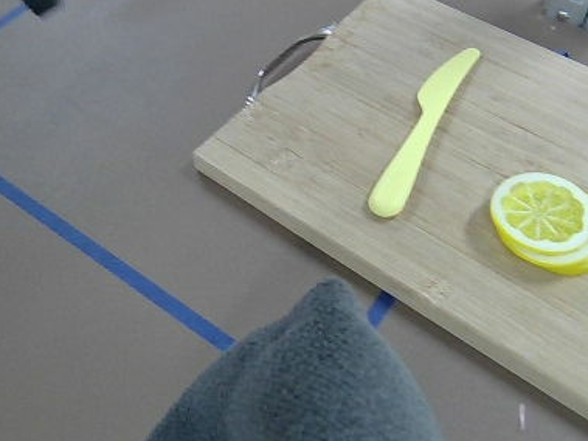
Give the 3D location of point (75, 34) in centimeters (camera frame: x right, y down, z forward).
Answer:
(-17.9, -15.2, 57.7)

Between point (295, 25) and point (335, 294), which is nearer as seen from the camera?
point (335, 294)

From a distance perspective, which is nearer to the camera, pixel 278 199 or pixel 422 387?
pixel 422 387

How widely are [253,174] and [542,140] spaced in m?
0.195

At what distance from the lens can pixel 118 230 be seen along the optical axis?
463mm

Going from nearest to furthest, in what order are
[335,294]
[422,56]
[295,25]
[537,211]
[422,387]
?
1. [335,294]
2. [422,387]
3. [537,211]
4. [422,56]
5. [295,25]

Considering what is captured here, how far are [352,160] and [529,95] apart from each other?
141mm

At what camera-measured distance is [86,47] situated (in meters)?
0.568

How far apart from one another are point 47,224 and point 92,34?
0.621 ft

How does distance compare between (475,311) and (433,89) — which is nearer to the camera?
(475,311)

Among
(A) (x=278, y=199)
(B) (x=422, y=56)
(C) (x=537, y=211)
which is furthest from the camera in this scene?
(B) (x=422, y=56)

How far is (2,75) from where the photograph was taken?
21.67 inches

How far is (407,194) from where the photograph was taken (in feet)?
1.479

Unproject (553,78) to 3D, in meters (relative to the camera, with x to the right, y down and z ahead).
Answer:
(0.187, -0.103, 0.521)

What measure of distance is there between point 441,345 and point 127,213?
0.706 feet

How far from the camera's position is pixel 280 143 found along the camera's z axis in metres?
0.485

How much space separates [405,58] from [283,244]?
0.592 ft

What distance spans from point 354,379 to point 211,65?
42.4 centimetres

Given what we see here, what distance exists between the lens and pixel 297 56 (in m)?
0.557

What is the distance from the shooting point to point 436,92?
19.91 inches

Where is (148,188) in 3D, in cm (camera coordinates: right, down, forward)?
(-9.9, -2.2, 48.3)

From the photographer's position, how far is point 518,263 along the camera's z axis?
42.9 centimetres

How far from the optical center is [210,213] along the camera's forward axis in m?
0.470
